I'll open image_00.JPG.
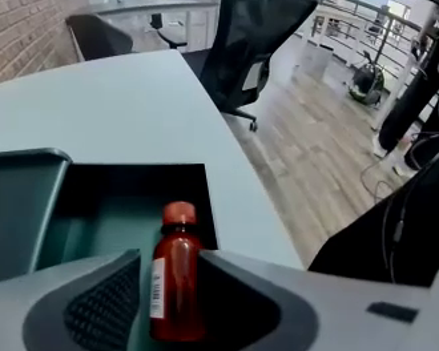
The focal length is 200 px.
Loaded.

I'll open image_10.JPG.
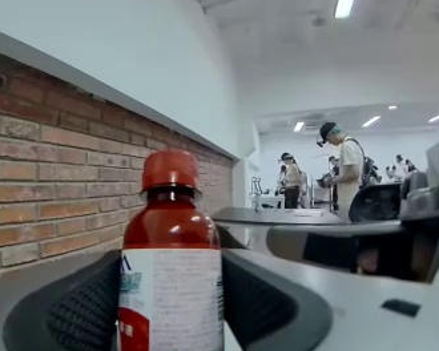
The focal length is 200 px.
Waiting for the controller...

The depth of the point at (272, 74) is 3.13 meters.
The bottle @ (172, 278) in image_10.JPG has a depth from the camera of 0.07 meters.
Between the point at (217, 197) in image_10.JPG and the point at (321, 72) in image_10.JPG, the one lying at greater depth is the point at (321, 72) in image_10.JPG.
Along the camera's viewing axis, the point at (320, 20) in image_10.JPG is 2.30 meters out.
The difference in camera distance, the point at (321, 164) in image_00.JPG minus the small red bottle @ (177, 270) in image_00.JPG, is 1.25 meters.
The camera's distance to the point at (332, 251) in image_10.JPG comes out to 0.13 meters.
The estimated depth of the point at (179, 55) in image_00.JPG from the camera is 0.48 meters.
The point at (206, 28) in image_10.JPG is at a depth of 1.73 meters.
